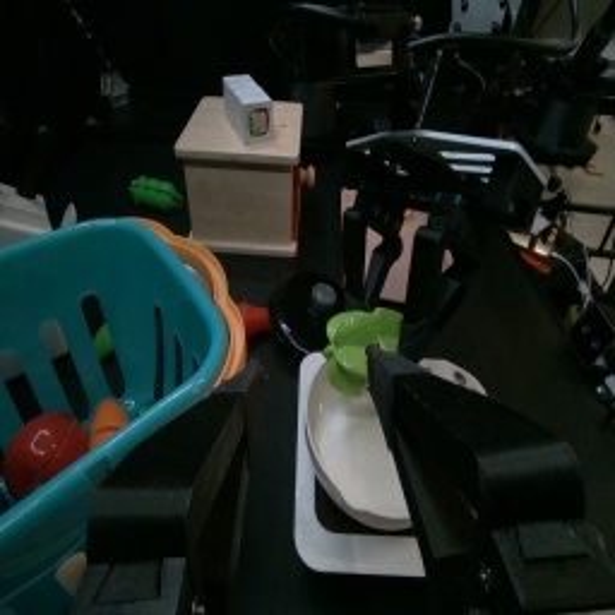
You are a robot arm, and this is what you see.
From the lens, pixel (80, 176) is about 66.4 cm away.
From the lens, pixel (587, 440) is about 35.3 cm away.
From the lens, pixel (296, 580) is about 26.1 cm away.
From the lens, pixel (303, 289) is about 42.6 cm away.
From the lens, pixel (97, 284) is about 29.8 cm away.
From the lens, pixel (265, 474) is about 30.8 cm away.
